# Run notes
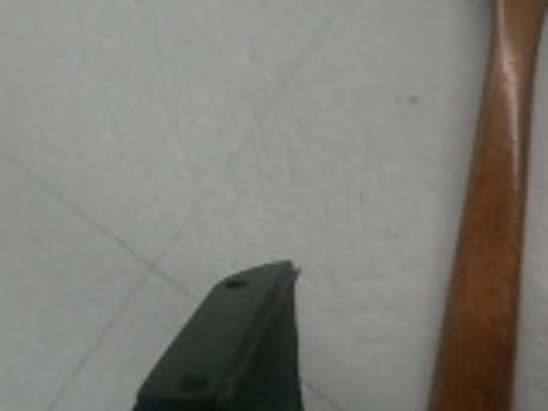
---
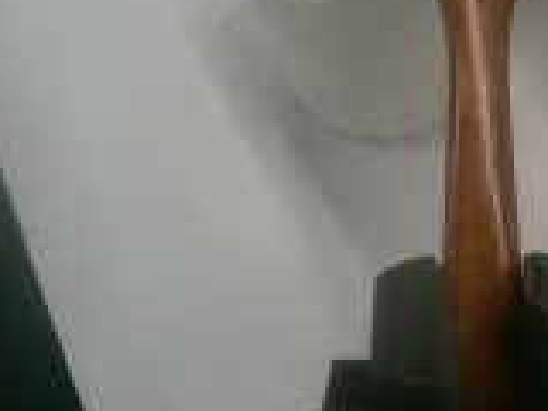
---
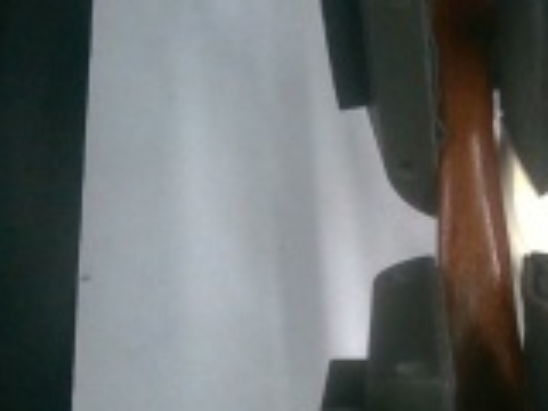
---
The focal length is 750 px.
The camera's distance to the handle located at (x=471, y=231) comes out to 9.2 centimetres.
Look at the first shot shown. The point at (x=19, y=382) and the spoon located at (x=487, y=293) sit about 9.5 centimetres from each other.
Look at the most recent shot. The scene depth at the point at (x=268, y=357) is 19.1 centimetres.
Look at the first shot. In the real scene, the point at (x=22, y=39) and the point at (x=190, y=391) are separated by 11.9 centimetres, point to point.
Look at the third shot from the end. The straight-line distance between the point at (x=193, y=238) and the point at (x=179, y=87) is 3.1 centimetres.
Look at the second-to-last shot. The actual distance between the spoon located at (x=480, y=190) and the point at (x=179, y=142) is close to 15.7 centimetres.
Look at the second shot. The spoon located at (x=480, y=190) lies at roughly 9.4 centimetres from the camera.
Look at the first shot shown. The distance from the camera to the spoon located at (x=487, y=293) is 12.8 centimetres.
